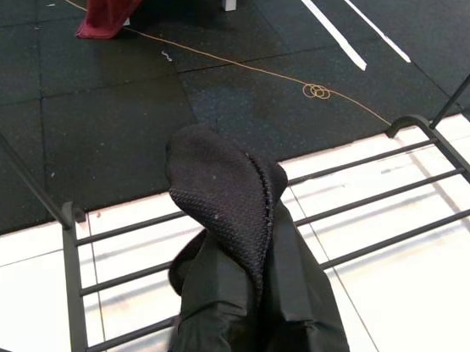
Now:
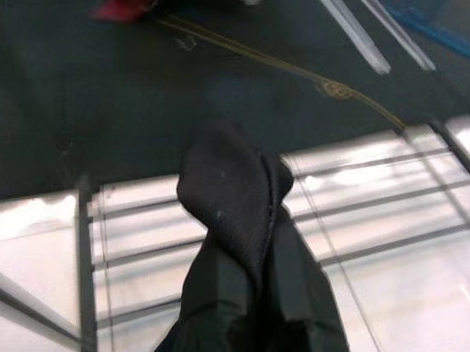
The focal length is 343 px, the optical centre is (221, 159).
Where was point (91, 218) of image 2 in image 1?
[78, 244]
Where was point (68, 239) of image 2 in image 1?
[58, 266]
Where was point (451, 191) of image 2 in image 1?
[438, 183]
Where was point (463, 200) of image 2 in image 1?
[451, 190]
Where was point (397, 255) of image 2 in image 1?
[390, 253]
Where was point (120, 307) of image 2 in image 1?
[115, 330]
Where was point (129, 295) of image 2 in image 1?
[123, 318]
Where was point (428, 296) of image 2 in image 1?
[423, 291]
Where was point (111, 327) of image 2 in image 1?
[106, 351]
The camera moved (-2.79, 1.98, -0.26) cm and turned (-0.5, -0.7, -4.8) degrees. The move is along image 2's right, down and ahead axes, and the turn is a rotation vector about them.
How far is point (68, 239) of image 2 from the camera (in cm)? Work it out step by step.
Match in image 1: (58, 266)
Lens distortion: small
With the camera's turn undone = (58, 266) rotated by (0.5, 0.7, 4.8) degrees = (55, 248)
Disparity in x = 55 - 68 = -13 px
Pixels from centre = 55 - 221 = -166 px
Depth = (focal length * move right - pixels from centre * move ahead) / disparity = (343 * (-2.79) - (-166) * (-0.26)) / (-13) = (-956.97 - 43.16) / (-13) = -1000.13 / (-13) = 76.9 cm
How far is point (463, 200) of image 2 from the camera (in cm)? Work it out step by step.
Match in image 1: (451, 190)
Lens distortion: small
With the camera's turn undone = (451, 190) rotated by (0.5, 0.7, 4.8) degrees = (454, 207)
Disparity in x = 454 - 463 = -9 px, too small to triangulate
Depth ~ 94.9 cm
